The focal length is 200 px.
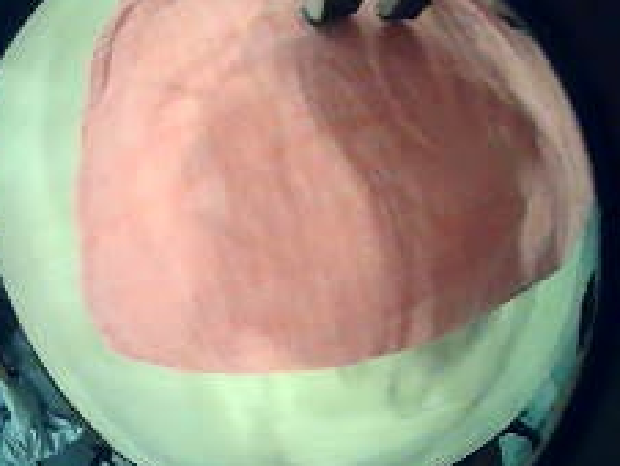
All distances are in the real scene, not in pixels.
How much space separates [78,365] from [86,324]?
0.264 ft

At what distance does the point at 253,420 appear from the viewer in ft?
0.299

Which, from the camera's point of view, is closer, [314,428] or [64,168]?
[64,168]

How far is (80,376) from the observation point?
0.263 feet

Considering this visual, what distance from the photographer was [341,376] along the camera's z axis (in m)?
0.086

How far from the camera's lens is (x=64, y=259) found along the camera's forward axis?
0.061m

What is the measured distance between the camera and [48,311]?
0.214 feet

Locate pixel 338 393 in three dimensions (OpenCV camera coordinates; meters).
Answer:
(0.021, 0.078, 0.089)

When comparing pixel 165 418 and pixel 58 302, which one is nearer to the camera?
pixel 58 302

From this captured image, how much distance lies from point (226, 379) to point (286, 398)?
33 mm

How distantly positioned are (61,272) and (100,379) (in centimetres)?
10.4

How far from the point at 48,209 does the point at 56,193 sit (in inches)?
0.66

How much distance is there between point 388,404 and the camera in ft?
0.308

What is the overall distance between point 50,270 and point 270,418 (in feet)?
0.582

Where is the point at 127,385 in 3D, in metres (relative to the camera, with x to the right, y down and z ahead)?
(-0.120, 0.113, 0.082)

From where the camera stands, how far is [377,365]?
0.087 metres

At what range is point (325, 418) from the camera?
3.66 inches

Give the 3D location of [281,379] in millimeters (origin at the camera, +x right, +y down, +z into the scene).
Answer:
(-9, 70, 84)

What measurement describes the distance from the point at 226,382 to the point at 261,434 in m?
0.057

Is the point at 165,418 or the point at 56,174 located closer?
the point at 56,174

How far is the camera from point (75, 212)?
5.9cm
